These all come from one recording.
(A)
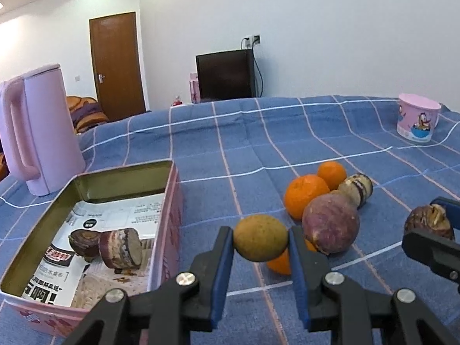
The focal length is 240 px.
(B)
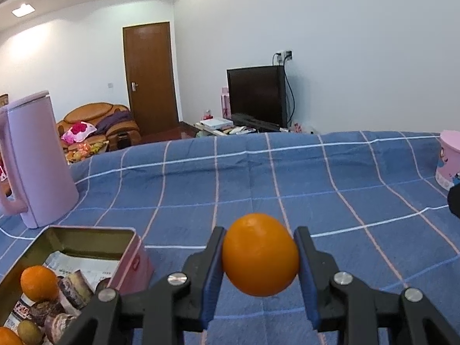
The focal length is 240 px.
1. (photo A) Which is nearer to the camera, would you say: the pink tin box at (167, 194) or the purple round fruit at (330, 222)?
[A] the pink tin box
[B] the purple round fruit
B
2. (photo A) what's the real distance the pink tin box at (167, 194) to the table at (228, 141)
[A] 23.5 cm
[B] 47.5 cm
A
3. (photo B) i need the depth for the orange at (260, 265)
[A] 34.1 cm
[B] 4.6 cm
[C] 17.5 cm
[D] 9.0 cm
D
